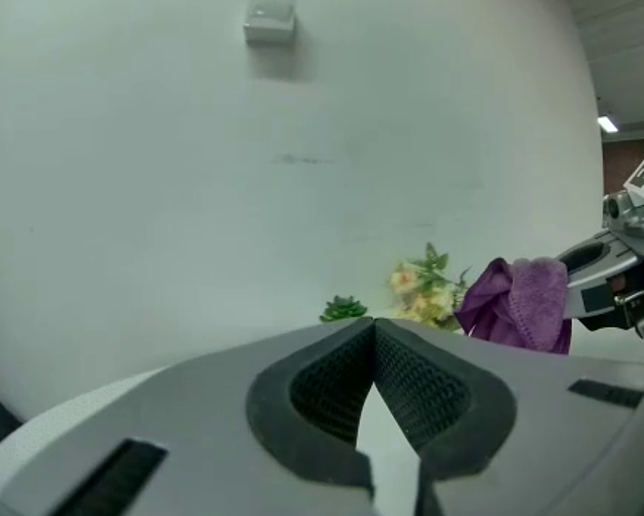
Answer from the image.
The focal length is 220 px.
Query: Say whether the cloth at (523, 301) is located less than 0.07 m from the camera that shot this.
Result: No
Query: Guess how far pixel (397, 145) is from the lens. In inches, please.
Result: 15.3 in
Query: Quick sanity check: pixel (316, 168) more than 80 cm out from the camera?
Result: No
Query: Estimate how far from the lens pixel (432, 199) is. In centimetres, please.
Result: 43.7 cm
